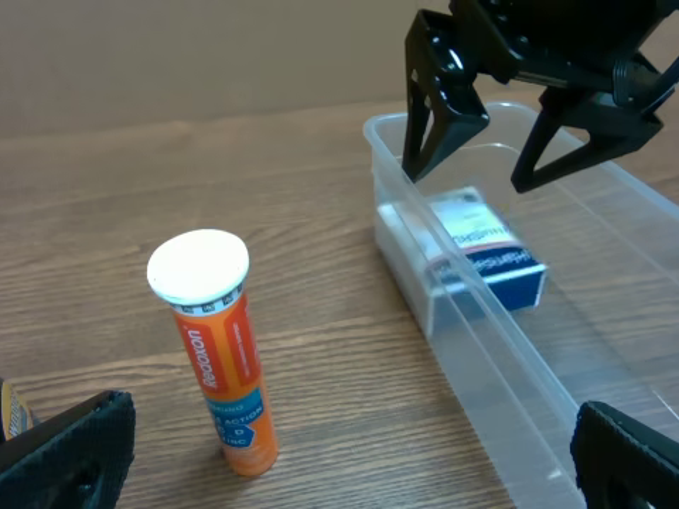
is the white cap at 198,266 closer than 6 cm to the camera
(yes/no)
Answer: no
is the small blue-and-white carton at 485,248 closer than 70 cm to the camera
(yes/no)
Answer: yes
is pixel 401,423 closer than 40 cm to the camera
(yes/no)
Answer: yes
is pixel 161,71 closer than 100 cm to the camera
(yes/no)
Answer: yes
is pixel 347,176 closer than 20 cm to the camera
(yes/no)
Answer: no
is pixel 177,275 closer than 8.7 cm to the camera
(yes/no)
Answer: no
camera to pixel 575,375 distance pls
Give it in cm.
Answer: 27.6 cm
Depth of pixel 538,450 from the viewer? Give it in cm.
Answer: 18.4 cm
